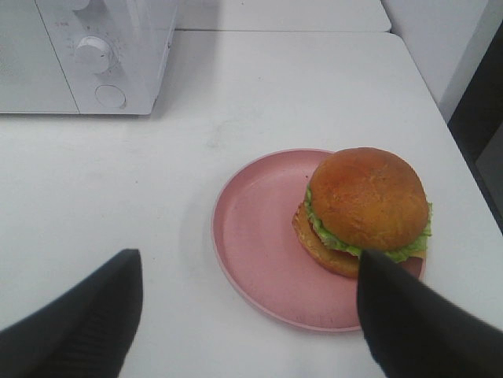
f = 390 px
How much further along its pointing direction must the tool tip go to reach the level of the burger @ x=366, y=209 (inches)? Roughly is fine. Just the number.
7

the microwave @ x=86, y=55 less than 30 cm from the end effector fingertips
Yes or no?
No

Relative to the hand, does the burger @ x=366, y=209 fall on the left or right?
right

